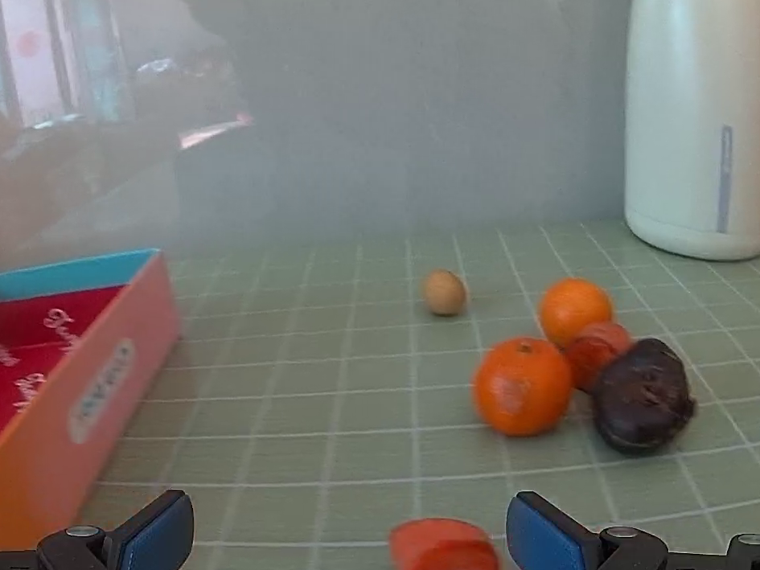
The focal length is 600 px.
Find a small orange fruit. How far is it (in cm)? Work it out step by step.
Position in the image: (523, 375)
Endpoints: (472, 391), (572, 381)
Span in pixels = sqrt((572 - 472)^2 + (391 - 381)^2) = 100 px
Real span: about 4.2 cm
Depth = focal length * real span / span in pixels = 600 * 4.2 / 100 = 25.2 cm
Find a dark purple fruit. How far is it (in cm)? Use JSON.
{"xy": [644, 404], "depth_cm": 22.1}
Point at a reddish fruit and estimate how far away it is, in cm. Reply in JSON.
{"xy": [600, 342], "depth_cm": 25.5}
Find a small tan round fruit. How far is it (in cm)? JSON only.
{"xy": [443, 289], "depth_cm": 34.5}
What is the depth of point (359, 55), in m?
0.457
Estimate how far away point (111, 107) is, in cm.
49.3
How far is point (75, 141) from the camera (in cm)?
51.1
